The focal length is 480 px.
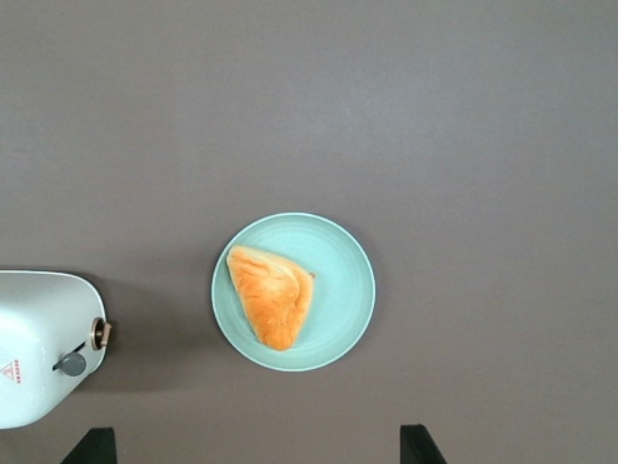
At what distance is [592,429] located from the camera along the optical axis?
65.1 centimetres

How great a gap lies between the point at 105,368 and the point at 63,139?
11.59 inches

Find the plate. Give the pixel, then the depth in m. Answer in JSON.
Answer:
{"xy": [343, 289], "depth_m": 0.607}

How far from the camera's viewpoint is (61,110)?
57.5 centimetres

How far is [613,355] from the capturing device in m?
0.641

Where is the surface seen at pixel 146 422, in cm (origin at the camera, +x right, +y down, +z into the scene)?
(-21.6, 25.4, 62.2)

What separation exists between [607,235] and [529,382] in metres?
0.214

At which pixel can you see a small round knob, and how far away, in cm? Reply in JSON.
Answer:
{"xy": [101, 334], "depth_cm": 56.5}

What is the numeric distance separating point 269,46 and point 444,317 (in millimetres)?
399

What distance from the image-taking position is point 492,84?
59.5cm

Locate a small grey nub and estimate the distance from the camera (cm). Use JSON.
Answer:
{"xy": [74, 364], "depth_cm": 46.5}

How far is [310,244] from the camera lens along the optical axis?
60.0 centimetres

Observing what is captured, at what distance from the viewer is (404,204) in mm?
605

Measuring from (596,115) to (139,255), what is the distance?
23.20 inches

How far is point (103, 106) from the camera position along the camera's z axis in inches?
22.69

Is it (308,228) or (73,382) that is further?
(308,228)

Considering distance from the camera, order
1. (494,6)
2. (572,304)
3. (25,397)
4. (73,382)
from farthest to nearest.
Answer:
(572,304), (494,6), (73,382), (25,397)

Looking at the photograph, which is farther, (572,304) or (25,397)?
(572,304)

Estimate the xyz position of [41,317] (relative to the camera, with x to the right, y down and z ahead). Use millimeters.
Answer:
(-266, 85, 464)

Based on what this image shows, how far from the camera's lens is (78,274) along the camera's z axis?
59.6 centimetres
